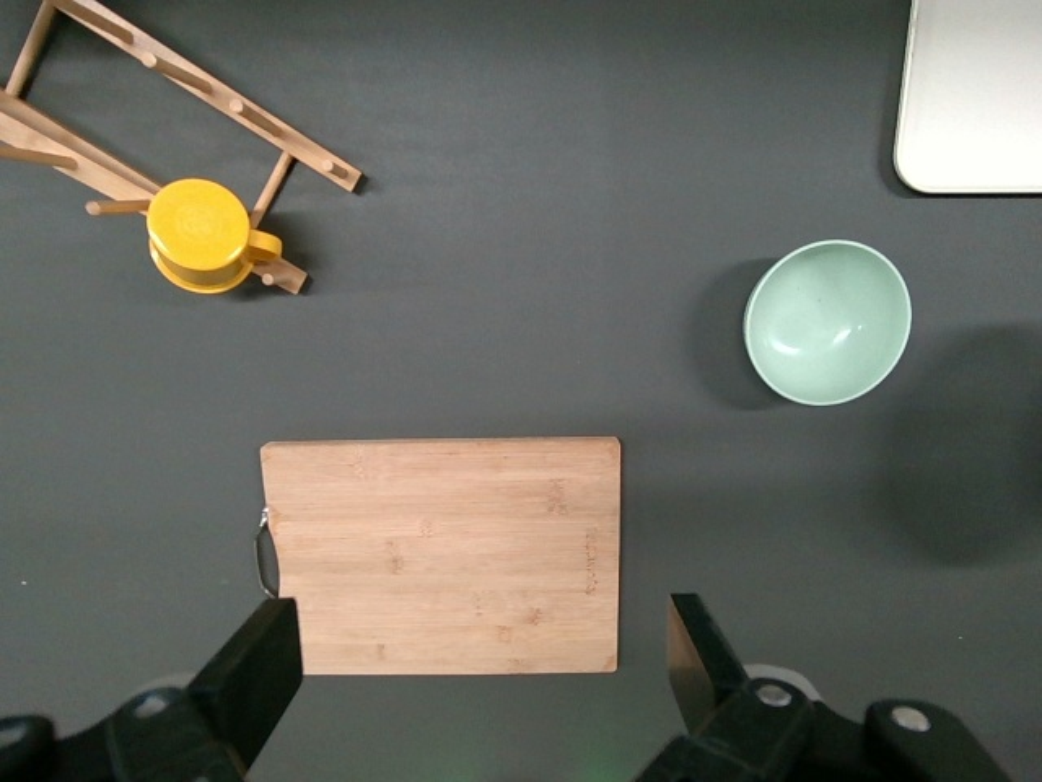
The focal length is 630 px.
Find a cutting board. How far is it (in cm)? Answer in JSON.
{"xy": [435, 554], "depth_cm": 59.3}
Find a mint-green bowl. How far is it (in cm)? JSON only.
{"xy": [831, 310], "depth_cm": 54.4}
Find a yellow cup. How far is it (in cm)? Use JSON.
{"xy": [204, 245], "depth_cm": 44.8}
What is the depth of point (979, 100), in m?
0.517
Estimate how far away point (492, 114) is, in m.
0.526
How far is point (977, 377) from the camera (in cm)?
56.7
